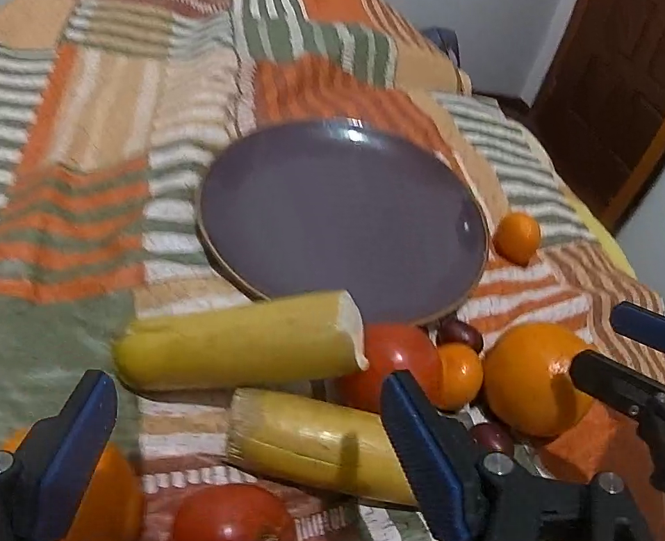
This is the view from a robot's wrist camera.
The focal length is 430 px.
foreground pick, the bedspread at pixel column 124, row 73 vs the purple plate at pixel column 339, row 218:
the purple plate
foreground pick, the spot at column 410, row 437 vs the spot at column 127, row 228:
the spot at column 410, row 437
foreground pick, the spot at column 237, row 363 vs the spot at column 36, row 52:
the spot at column 237, row 363
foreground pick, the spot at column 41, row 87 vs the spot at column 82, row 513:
the spot at column 82, row 513
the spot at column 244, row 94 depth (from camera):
14.2 inches
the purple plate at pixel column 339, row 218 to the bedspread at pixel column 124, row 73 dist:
10.8 inches
